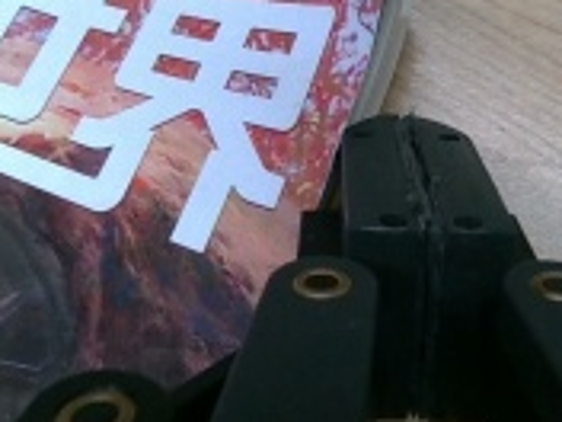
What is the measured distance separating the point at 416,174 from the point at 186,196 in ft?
0.108

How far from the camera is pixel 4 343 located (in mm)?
96

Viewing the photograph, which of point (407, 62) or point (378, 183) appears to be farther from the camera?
point (407, 62)

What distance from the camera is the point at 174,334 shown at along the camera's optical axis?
92mm

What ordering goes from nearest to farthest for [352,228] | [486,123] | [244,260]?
[352,228] → [244,260] → [486,123]

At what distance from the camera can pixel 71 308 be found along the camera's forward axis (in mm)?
96

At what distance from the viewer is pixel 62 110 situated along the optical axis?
4.21 inches

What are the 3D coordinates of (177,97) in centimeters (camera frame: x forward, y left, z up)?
(10.4, 1.5, 1.7)

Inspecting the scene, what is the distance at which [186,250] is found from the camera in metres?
0.095

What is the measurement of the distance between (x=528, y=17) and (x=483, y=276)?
0.065m

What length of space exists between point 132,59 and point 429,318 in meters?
0.063

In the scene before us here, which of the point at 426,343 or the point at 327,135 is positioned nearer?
the point at 426,343

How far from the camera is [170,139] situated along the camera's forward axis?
102mm

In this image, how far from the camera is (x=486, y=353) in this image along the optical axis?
2.90 inches

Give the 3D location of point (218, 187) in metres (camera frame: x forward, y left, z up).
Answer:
(0.098, 0.008, 0.003)

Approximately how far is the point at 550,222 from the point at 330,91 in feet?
0.137

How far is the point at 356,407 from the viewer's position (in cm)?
5.3

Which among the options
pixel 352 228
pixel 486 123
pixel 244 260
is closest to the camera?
pixel 352 228

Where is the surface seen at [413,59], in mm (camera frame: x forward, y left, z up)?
(119, -23, 27)

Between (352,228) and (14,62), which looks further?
(14,62)

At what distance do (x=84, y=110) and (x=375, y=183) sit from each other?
4.9 centimetres

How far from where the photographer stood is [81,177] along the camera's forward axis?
0.335 ft
